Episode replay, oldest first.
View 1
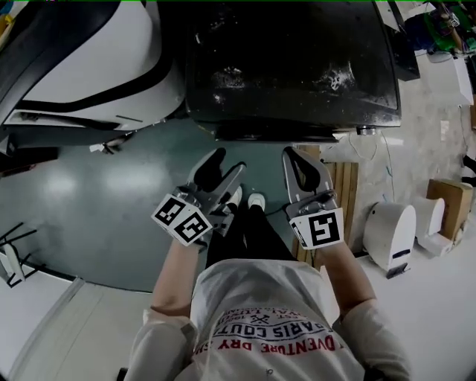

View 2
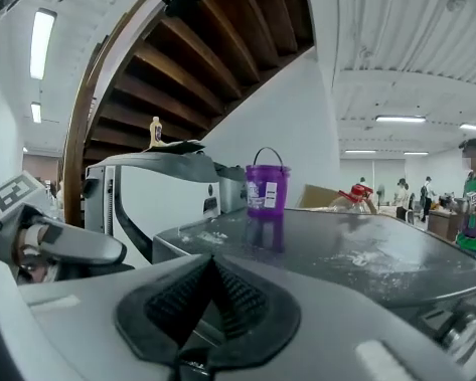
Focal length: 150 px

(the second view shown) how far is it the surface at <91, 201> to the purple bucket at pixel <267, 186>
Roughly 30.3 inches in a straight line.
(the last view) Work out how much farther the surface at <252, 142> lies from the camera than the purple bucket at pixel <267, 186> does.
Around 43.8 inches deeper.
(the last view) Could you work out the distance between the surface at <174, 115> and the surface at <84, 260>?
roughly 60.5 inches
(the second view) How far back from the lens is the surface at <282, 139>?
Roughly 59.8 inches from the viewpoint.
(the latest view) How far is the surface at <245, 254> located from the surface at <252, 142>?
I'd say 60.4 inches.
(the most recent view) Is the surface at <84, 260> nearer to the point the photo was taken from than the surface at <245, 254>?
Yes
